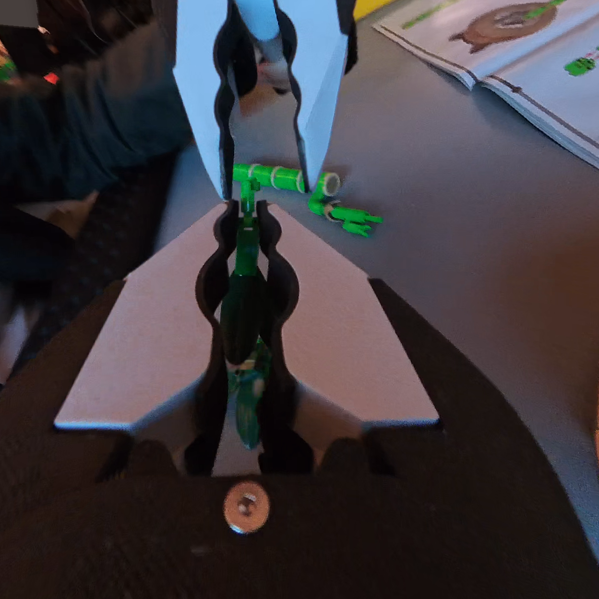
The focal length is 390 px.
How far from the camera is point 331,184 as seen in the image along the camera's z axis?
25.9cm

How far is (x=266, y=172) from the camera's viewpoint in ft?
0.934

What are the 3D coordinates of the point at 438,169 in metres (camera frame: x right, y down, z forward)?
(0.082, -0.084, 0.238)

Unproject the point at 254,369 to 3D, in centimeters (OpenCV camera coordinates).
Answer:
(-2.5, 3.1, 19.6)

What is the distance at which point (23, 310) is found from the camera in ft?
1.232

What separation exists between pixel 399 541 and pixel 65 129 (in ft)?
1.431

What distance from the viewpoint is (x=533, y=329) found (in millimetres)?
173

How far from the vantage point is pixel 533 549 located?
0.060m

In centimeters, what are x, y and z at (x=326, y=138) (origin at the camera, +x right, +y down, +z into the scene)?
(1.0, -6.8, 15.3)

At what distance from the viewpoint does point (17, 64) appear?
1.811m

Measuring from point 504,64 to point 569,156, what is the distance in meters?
0.102

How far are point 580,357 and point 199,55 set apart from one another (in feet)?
0.634

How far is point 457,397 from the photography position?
0.076 meters

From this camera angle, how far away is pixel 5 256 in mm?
338

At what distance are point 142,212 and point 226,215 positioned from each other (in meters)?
0.251

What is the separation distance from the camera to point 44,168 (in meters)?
0.361
